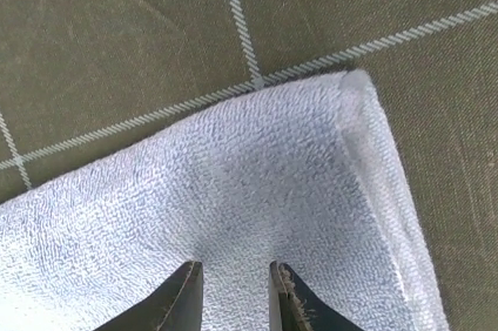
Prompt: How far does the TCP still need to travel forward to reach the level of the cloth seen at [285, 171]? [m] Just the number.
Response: 0.018

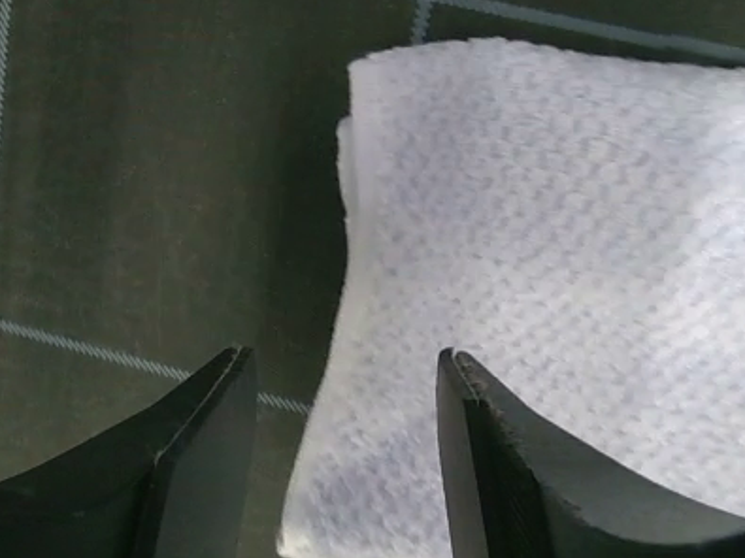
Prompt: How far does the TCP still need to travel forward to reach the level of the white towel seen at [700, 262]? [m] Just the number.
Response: 0.024

